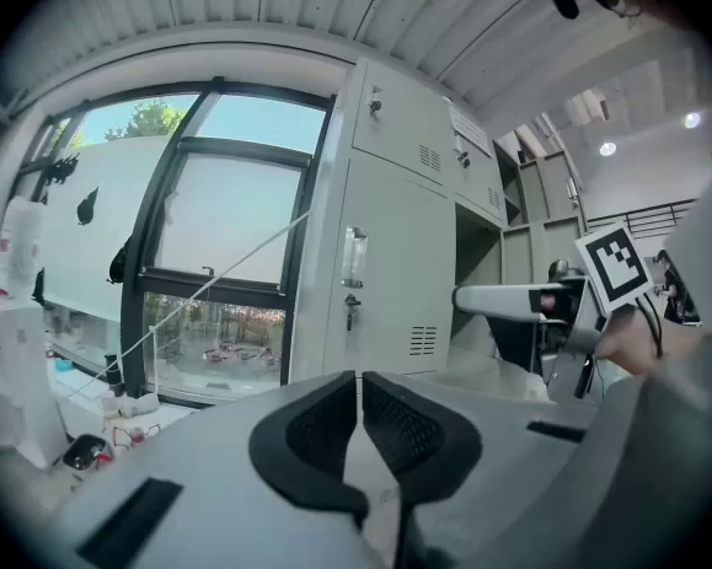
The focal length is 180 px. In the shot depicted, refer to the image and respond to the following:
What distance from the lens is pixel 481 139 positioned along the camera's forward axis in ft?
1.710

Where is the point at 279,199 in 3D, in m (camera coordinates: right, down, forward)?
(-0.447, -0.496, 0.986)

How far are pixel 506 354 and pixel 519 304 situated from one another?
94mm

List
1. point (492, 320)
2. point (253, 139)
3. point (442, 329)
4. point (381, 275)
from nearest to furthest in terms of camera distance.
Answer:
point (492, 320)
point (381, 275)
point (442, 329)
point (253, 139)

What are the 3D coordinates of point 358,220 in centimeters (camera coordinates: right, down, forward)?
(0.4, -11.8, 33.1)

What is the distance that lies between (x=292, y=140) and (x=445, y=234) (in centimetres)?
118.5

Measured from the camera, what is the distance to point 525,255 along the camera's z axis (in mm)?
444

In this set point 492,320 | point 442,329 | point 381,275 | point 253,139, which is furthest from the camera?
point 253,139

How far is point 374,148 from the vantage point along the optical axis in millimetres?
351

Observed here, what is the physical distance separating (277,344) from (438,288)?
3.347ft

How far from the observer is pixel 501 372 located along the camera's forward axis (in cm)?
48.5

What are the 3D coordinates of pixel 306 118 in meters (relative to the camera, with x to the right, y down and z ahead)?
(-0.352, -1.181, 1.031)

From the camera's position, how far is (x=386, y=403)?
0.083 m

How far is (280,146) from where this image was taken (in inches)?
37.67

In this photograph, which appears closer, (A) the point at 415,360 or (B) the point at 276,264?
(A) the point at 415,360

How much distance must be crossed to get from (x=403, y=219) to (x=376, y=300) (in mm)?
179

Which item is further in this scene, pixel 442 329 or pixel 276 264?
pixel 276 264

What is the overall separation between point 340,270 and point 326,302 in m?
0.059

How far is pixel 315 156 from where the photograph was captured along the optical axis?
100.7 cm

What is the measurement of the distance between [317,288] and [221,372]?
126.2 centimetres

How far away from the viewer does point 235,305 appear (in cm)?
85.5

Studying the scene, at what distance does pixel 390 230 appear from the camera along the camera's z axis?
0.354 metres
